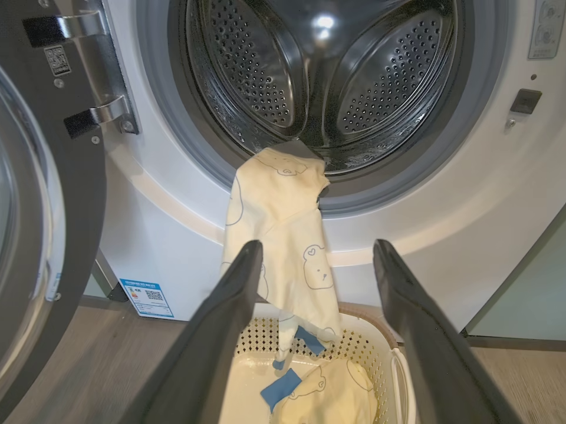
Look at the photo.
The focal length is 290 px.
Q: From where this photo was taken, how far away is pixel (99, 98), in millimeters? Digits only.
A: 288
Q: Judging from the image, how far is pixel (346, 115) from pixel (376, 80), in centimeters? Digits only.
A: 5.4
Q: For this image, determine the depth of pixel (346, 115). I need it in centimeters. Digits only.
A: 34.1
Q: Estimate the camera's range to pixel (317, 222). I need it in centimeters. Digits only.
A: 35.9
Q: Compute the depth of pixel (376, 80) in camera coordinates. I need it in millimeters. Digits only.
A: 304
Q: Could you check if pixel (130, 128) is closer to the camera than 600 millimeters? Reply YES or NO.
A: YES
